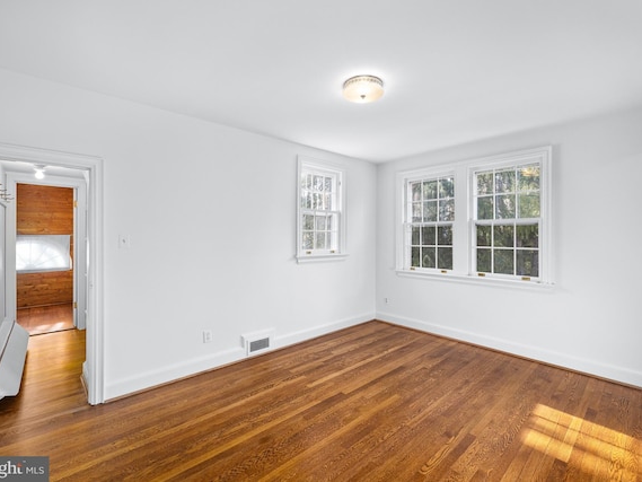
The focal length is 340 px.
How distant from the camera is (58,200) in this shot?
6.84 metres

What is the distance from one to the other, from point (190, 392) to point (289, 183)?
253 cm

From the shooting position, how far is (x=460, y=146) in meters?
4.32

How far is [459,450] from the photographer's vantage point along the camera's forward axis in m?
2.19

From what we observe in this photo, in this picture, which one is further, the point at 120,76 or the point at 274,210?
the point at 274,210

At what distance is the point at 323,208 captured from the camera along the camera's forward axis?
4.81m

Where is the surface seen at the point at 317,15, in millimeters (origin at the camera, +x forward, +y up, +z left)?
(1856, 1233, 17)

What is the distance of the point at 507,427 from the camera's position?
96.0 inches

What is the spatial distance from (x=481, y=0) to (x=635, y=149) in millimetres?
2505

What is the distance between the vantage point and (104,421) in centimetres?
259

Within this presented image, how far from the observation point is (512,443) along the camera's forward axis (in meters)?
2.26

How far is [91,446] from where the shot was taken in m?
2.28

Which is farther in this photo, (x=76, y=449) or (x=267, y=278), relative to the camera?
(x=267, y=278)

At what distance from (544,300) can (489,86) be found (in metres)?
2.41

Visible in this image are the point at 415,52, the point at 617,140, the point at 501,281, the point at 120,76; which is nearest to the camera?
the point at 415,52

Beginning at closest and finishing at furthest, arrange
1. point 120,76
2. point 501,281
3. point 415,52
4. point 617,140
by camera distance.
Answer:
point 415,52, point 120,76, point 617,140, point 501,281

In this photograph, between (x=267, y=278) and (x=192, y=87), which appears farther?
(x=267, y=278)

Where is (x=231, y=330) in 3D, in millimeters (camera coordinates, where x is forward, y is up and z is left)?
(3768, -981, 976)

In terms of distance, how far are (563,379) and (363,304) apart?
8.92 ft

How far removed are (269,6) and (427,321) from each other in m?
4.20

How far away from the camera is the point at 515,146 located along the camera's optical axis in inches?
151

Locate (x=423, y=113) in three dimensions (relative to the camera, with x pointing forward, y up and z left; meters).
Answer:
(3.23, 1.23, -0.99)

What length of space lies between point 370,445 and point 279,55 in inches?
105
